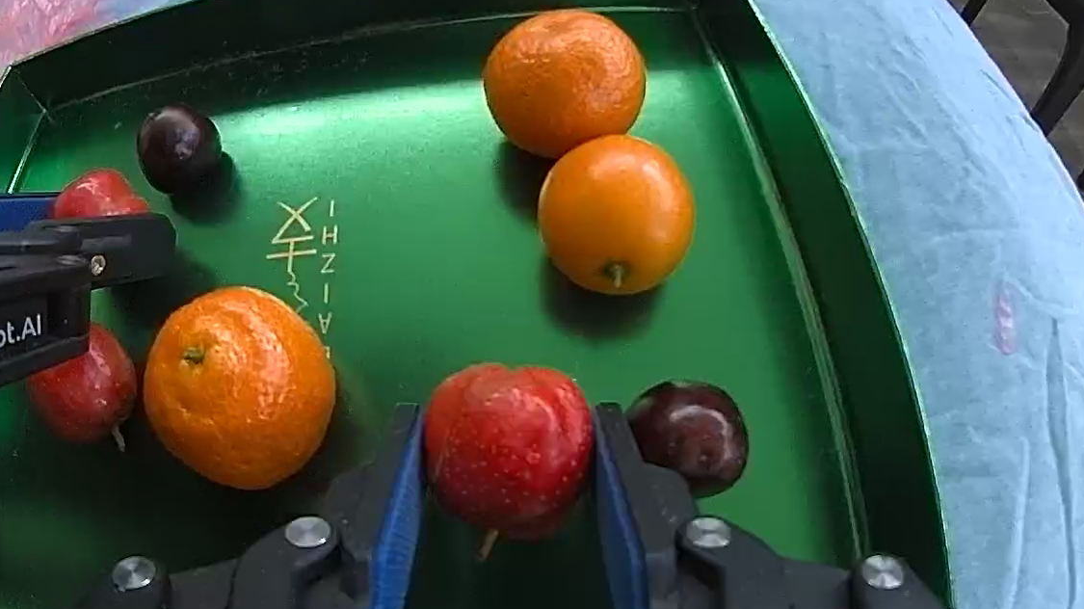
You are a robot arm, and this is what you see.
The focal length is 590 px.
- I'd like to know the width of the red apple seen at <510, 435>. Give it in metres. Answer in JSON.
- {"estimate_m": 0.031}
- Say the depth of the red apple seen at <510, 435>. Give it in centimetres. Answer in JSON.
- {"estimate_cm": 10.0}
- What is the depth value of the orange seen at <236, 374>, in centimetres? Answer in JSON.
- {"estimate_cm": 10.8}
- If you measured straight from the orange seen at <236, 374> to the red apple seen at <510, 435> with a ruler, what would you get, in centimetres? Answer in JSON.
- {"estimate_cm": 5.5}
